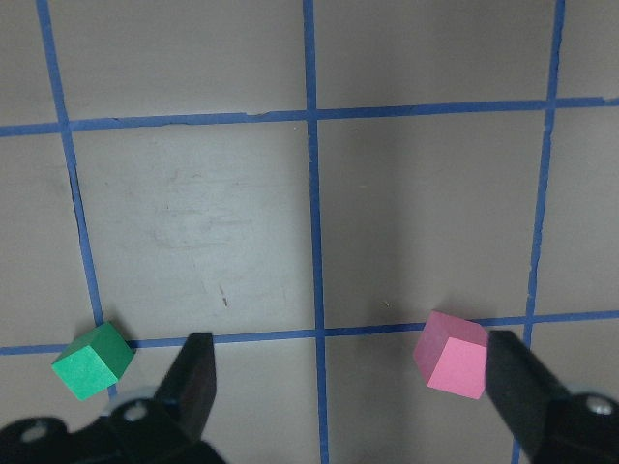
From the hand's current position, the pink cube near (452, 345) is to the right.
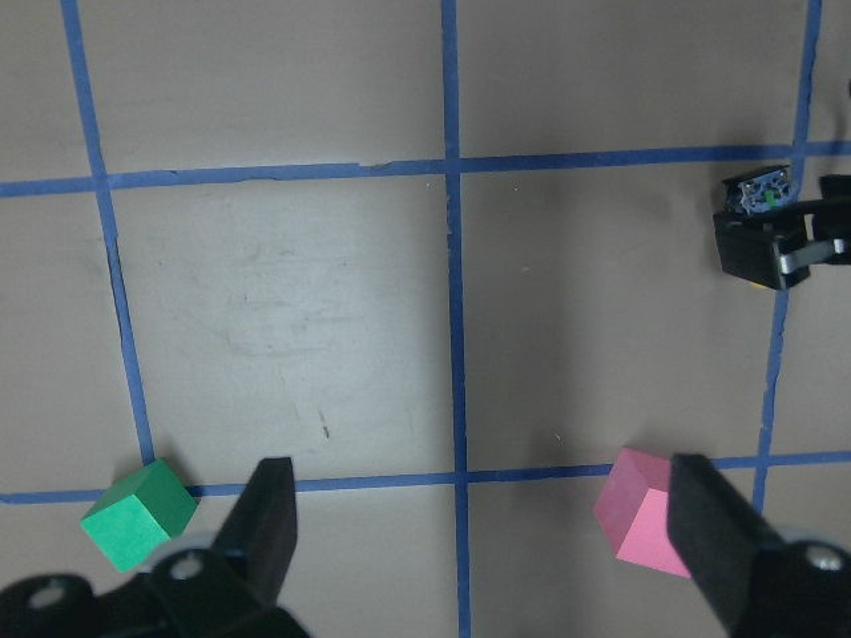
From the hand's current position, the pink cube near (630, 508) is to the right.
